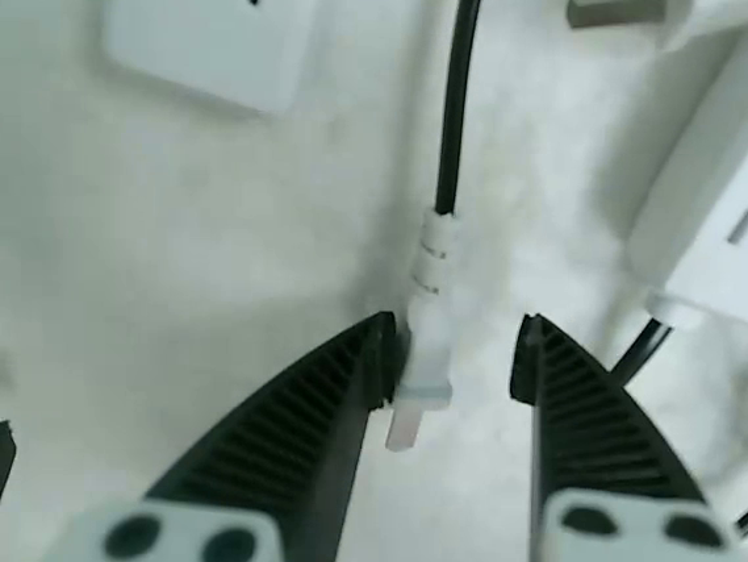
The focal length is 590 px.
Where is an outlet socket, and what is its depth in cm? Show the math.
Pixel: (217, 15)
Edges: (103, 28), (310, 28)
Span in pixels = 310 − 103 = 207 px
Real span ≈ 3.5 cm
Depth = focal length × real span ÷ span in pixels = 590 × 3.5 ÷ 207 = 10.0 cm
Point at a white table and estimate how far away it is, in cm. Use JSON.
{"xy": [197, 271], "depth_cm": 13.0}
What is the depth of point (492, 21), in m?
0.11
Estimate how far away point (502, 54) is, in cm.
10.9
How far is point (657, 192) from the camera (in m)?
0.12
